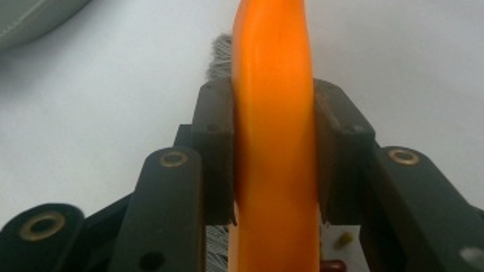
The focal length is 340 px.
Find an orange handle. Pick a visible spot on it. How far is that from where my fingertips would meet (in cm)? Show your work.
Where the fingertips would meet: at (269, 136), depth ≈ 11.2 cm
Orange handle: at (273, 241), depth ≈ 8.2 cm
Ahead = object depth − fingertip depth = 8.2 − 11.2 = -3.0 cm
Right of the fingertips ≈ -0.1 cm
Down from the fingertips ≈ 2.4 cm
Total distance = √(ahead² + right² + down²) = √((-3.0)² + (-0.1)² + 2.4²) = 3.8 cm
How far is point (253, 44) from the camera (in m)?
0.079
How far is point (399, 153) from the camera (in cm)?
7.5
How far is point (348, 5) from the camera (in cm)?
14.5
